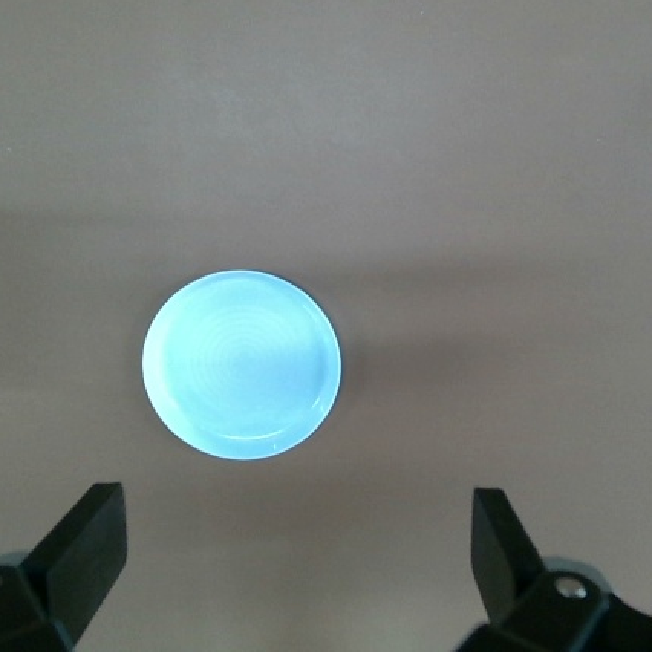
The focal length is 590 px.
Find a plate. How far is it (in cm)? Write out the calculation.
Location: (239, 349)
Opposite edges: (143, 365), (340, 365)
Size in pixels = 340 - 143 = 197 px
True size ≈ 18.6 cm
Depth = focal length × true size / size in pixels = 590 × 18.6 / 197 = 55.7 cm
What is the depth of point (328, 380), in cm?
57.0
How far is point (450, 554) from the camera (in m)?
0.615
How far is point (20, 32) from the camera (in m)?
0.515
